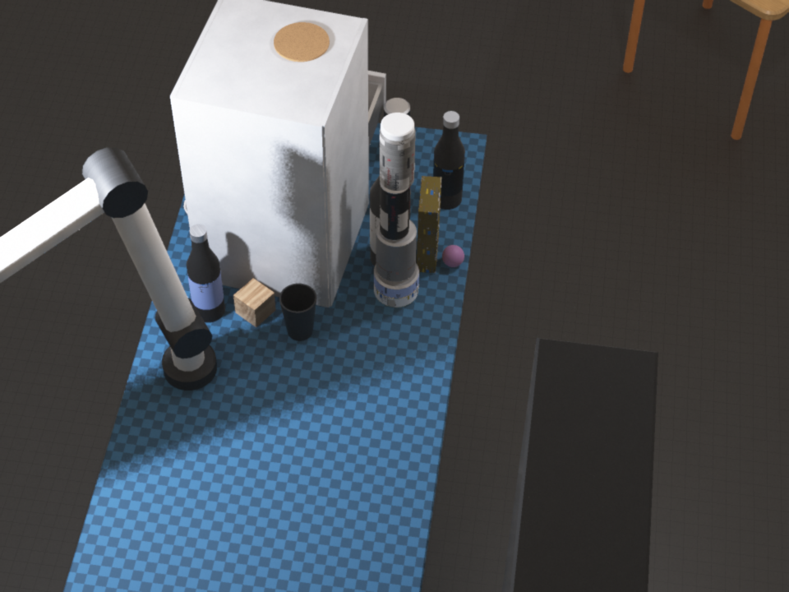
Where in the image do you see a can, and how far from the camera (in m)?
(394, 213), 2.707 m

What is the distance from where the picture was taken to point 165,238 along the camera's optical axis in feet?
13.059

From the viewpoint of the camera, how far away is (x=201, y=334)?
268.0cm

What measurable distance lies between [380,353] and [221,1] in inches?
27.51

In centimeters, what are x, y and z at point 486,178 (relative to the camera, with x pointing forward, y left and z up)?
(411.9, -24.6, 31.5)

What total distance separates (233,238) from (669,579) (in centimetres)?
129.3

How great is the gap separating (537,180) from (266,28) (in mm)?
1579

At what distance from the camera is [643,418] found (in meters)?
1.950

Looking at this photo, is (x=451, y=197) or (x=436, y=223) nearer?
(x=436, y=223)

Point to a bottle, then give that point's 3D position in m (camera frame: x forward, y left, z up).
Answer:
(205, 276), at (2.770, 0.343, 0.035)

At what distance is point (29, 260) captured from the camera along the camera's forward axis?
2.347m

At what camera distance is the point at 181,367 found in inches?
108.61

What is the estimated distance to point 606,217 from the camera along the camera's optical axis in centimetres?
403.7

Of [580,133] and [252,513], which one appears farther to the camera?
[580,133]

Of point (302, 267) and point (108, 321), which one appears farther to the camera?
point (108, 321)

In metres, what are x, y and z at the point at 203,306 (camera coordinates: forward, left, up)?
(2.838, 0.354, -0.019)

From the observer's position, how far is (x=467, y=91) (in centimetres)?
432.4

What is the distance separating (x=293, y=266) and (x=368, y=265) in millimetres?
191

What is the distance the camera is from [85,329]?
3795 mm
